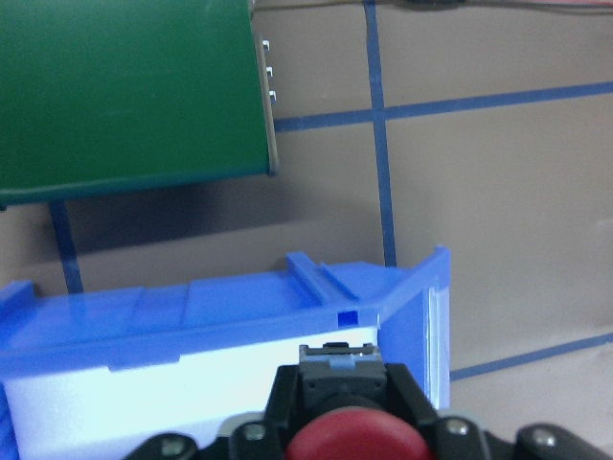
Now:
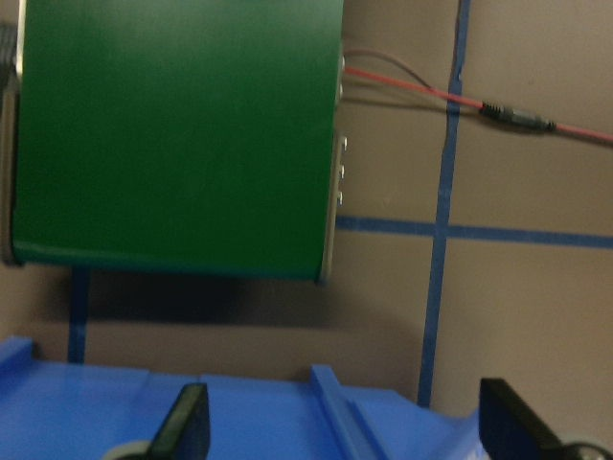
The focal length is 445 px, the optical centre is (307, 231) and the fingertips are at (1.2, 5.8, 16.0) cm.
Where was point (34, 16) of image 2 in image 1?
out of view
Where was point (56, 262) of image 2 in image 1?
[35, 201]
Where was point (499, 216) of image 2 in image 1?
[429, 91]
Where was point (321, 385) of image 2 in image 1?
[295, 263]
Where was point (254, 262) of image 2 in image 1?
[208, 167]
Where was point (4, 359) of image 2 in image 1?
[6, 298]
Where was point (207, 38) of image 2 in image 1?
out of view
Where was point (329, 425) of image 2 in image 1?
[306, 291]
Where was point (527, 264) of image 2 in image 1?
[462, 130]
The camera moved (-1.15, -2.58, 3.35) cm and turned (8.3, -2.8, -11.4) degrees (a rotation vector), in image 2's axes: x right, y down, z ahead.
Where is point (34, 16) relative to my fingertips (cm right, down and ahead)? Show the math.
Same point in image 1: out of view, so can't triangulate
Estimated depth ≈ 19.9 cm
Right of the camera = (x - centre x) × depth / focal length = (34 - 307) × 19.9 / 445 = -12.2 cm
Down from the camera = (y - centre y) × depth / focal length = (16 - 231) × 19.9 / 445 = -9.6 cm
From the fingertips = (right, down, depth) - fingertips = (-12.2, -9.6, 19.9) - (1.2, 5.8, 16.0) = (-13.4, -15.4, 3.9) cm
Between the fingers? no
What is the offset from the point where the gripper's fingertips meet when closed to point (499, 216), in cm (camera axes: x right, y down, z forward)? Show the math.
Same point in image 1: (429, 91)
Lens distortion: small
With the camera's turn undone = (429, 91) rotated by (-8.3, 2.8, 11.4) degrees = (467, 185)
Parallax in x = 467 - 499 = -32 px
Pixels from centre = 467 - 307 = 160 px
Depth = (focal length × move right - pixels from centre × move ahead) / parallax = (445 × (-1.15) - 160 × 3.35) / (-32) = (-511.75 - 536) / (-32) = -1047.75 / (-32) = 32.7 cm
Right of the camera = (x - centre x) × depth / focal length = (499 - 307) × 32.7 / 445 = 14.1 cm
Down from the camera = (y - centre y) × depth / focal length = (216 - 231) × 32.7 / 445 = -1.1 cm
From the fingertips = (right, down, depth) - fingertips = (14.1, -1.1, 32.7) - (1.2, 5.8, 16.0) = (12.9, -6.9, 16.7) cm
Between the fingers? no
